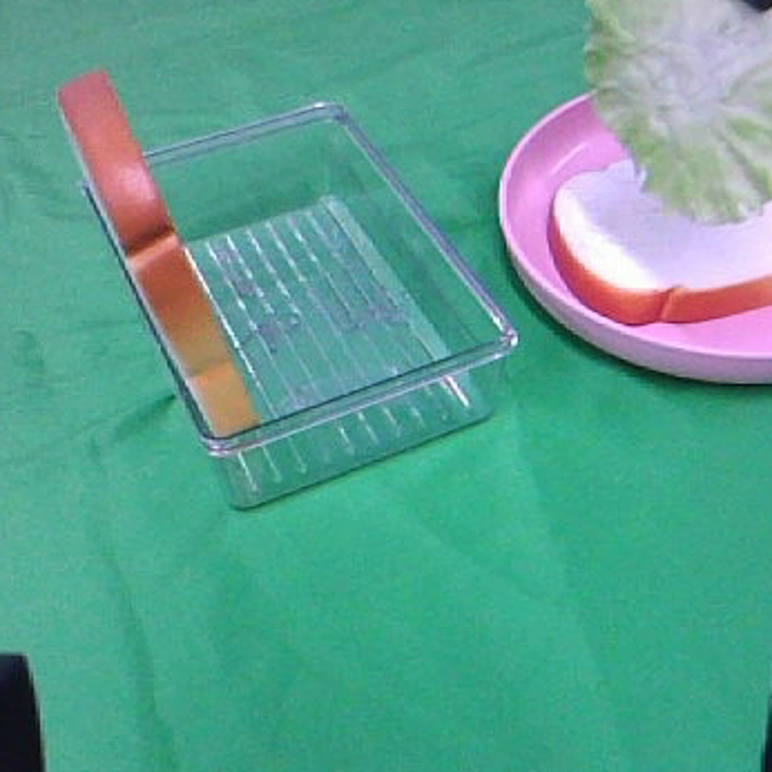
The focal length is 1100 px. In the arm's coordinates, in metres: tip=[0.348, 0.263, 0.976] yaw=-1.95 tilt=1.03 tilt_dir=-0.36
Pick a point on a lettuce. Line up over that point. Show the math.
Lettuce: pixel (732, 99)
Spot straight below the gripper: below the picture
Gap right in the picture ≈ 0.127 m
Gap up in the picture ≈ 0.316 m
Picture right, in the arm's axes = (cos(yaw), sin(yaw)) = (cos(-1.95), sin(-1.95)) = (-0.370, -0.929)
Picture up, in the arm's axes = (-sin(yaw), cos(yaw)) = (0.929, -0.370)
Move = gap right × picture right + gap up × picture up = 0.127 × (-0.370, -0.929) + 0.316 × (0.929, -0.370) = (0.247, -0.235) m
New position = tip + move = (0.348, 0.263) + (0.247, -0.235) = (0.595, 0.028) m
Distance to move = √(0.247² + (-0.235)²) = 0.341 m
Lined up before the move (within 0.02 m)? 0.341 ≥ 0.02, so no
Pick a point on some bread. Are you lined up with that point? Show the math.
Bread: pixel (639, 262)
Spot straight below the gripper: below the picture
Gap right in the picture ≈ 0.106 m
Gap up in the picture ≈ 0.321 m
Picture right, in the arm's axes = (cos(yaw), sin(yaw)) = (cos(-1.95), sin(-1.95)) = (-0.370, -0.929)
Picture up, in the arm's axes = (-sin(yaw), cos(yaw)) = (0.929, -0.370)
Move = gap right × picture right + gap up × picture up = 0.106 × (-0.370, -0.929) + 0.321 × (0.929, -0.370) = (0.259, -0.217) m
New position = tip + move = (0.348, 0.263) + (0.259, -0.217) = (0.607, 0.046) m
Distance to move = √(0.259² + (-0.217)²) = 0.338 m
Lined up (within 0.02 m)? 0.338 ≥ 0.02, so no
